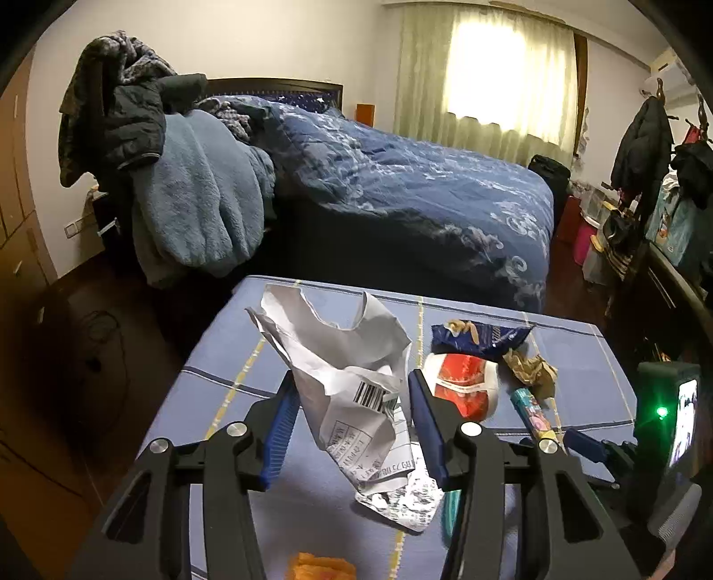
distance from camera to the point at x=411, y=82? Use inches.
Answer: approx. 90.6 in
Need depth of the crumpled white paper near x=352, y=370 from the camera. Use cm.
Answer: approx. 10.6 cm
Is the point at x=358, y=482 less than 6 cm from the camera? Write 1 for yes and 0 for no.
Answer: 0
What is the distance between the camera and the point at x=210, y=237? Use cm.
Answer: approx. 43.0 cm
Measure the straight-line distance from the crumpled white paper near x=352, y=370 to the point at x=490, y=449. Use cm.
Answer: approx. 6.0 cm
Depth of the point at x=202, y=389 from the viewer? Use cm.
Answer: approx. 21.6 cm
